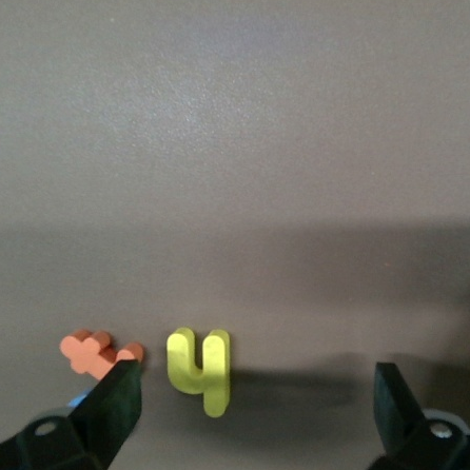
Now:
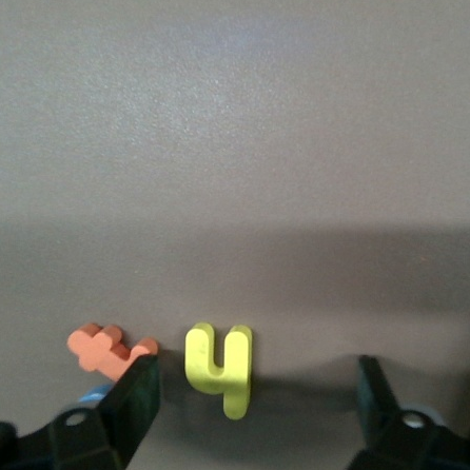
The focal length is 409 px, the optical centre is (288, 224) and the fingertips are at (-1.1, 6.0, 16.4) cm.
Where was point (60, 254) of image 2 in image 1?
[52, 266]
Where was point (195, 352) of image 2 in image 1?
[176, 355]
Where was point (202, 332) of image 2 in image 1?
[182, 337]
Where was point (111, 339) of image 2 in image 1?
[99, 344]
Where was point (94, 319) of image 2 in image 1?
[84, 326]
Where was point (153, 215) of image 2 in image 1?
[135, 228]
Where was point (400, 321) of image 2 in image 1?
[375, 317]
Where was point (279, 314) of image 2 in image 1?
[256, 317]
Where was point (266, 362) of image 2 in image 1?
[245, 362]
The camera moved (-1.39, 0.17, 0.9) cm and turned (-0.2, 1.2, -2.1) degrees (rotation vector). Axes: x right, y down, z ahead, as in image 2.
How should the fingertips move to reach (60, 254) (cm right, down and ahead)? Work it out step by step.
In image 1: (52, 266)
Lens distortion: small
Without the rotation = (52, 266) rotated by (0.2, -1.2, 2.1) degrees = (39, 256)
Parallax in x = 39 − 60 = -21 px
Pixels from centre = 39 − 288 = -249 px
Depth = (focal length × move right − pixels from centre × move ahead) / parallax = (409 × (-1.39) − (-249) × 0.9) / (-21) = (-568.51 − (-224.1)) / (-21) = -344.41 / (-21) = 16.4 cm
Right of the camera = (x − centre x) × depth / focal length = (60 − 288) × 16.4 / 409 = -9.1 cm
Down from the camera = (y − centre y) × depth / focal length = (254 − 224) × 16.4 / 409 = 1.2 cm
From the fingertips = (right, down, depth) − fingertips = (-9.1, 1.2, 16.4) − (-1.1, 6.0, 16.4) = (-8.0, -4.8, 0.0) cm
Is that point where the fingertips would close? no
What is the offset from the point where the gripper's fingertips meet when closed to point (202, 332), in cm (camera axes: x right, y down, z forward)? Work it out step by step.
In image 1: (182, 337)
Lens distortion: small
Without the rotation = (182, 337) rotated by (0.2, -1.2, 2.1) degrees = (169, 332)
Parallax in x = 169 − 202 = -33 px
Pixels from centre = 169 − 288 = -119 px
Depth = (focal length × move right − pixels from centre × move ahead) / parallax = (409 × (-1.39) − (-119) × 0.9) / (-33) = (-568.51 − (-107.1)) / (-33) = -461.41 / (-33) = 14.0 cm
Right of the camera = (x − centre x) × depth / focal length = (202 − 288) × 14.0 / 409 = -2.9 cm
Down from the camera = (y − centre y) × depth / focal length = (332 − 224) × 14.0 / 409 = 3.7 cm
From the fingertips = (right, down, depth) − fingertips = (-2.9, 3.7, 14.0) − (-1.1, 6.0, 16.4) = (-1.8, -2.3, -2.4) cm
Is that point where the fingertips would close? no
